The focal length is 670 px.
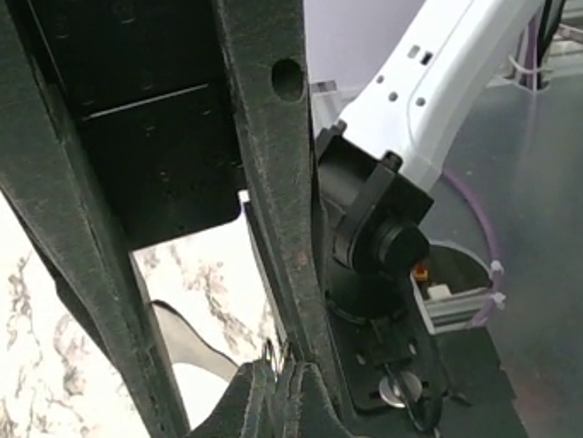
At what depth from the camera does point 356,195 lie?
1.367ft

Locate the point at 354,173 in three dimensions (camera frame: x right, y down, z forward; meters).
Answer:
(0.040, -0.027, 0.424)

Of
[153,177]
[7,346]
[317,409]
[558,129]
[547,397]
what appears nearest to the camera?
[317,409]

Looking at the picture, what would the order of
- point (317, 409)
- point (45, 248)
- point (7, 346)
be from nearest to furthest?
point (317, 409), point (45, 248), point (7, 346)

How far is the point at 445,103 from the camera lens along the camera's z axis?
0.413 meters

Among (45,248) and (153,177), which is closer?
(45,248)

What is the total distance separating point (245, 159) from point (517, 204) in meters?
0.499

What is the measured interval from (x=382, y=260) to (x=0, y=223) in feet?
1.260

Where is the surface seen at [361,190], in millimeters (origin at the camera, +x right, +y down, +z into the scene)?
(43, -17, 416)

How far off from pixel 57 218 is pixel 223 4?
5.7cm

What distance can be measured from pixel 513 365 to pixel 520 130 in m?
0.291

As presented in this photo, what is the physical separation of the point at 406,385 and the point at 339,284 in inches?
3.49

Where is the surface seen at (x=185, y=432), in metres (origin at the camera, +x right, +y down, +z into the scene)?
(-0.025, 0.051, 0.156)

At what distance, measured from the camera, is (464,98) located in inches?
16.47

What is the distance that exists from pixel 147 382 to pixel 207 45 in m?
0.077

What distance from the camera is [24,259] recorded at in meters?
0.588

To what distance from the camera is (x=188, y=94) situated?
16.2cm

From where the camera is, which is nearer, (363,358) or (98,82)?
(98,82)

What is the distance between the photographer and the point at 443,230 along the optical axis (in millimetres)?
589

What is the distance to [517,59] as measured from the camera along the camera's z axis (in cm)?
74.4

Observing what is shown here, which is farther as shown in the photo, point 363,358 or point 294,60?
point 363,358

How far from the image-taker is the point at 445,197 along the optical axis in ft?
2.034

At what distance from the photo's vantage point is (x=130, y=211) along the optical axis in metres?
0.173
